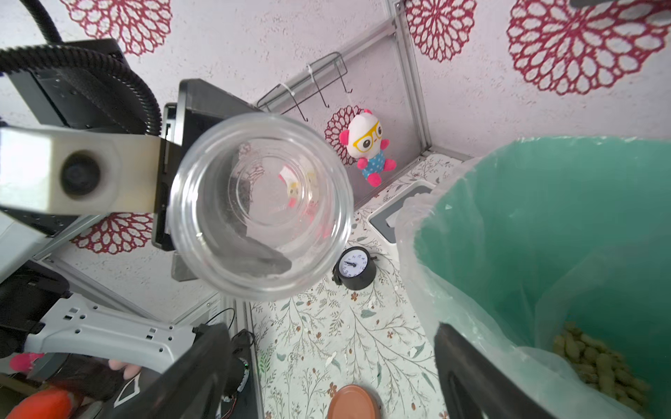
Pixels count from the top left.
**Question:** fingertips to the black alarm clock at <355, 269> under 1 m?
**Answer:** yes

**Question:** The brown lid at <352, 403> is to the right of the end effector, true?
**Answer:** yes

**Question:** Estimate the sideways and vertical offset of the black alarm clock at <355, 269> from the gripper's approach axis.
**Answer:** right by 0.047 m, down by 0.269 m

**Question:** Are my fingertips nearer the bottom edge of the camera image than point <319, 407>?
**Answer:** no

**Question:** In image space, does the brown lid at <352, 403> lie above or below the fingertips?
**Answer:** below

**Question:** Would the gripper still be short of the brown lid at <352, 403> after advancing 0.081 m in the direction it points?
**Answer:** yes

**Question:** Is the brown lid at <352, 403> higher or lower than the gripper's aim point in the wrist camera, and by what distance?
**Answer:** down by 0.336 m

